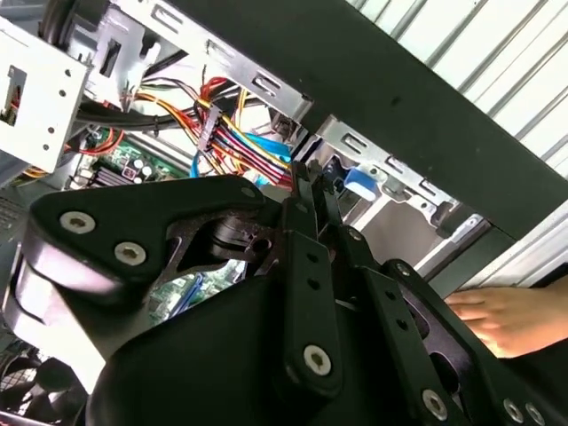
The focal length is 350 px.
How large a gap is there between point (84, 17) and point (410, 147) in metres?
0.141

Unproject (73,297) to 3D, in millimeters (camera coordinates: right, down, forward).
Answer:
(-41, 17, 67)

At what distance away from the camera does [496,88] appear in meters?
0.312

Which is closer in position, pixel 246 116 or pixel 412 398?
pixel 412 398

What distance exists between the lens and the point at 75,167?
1.101 ft

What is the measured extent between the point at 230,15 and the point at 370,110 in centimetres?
6.6

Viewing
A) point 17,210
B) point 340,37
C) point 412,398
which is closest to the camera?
point 412,398

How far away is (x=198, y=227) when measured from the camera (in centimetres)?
9.7

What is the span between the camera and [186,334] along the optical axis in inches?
2.58

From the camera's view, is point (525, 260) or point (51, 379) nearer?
point (51, 379)

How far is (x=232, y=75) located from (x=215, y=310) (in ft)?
0.340

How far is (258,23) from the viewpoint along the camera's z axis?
0.424 ft

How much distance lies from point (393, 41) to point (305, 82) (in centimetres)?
3.6

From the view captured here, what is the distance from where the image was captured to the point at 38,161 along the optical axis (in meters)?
0.170

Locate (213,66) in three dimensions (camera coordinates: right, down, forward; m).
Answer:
(-0.028, -0.059, 0.142)

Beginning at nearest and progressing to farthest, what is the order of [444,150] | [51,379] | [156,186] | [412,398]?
[412,398]
[156,186]
[444,150]
[51,379]

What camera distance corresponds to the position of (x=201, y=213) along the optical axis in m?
0.095

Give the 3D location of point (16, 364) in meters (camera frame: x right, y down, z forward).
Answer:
(-0.265, 0.152, 0.345)

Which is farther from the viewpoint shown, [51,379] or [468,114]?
[51,379]

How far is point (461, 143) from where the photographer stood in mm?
154

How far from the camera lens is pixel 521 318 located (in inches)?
15.97

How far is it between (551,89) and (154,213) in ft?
1.217

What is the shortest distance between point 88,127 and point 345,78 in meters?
0.244
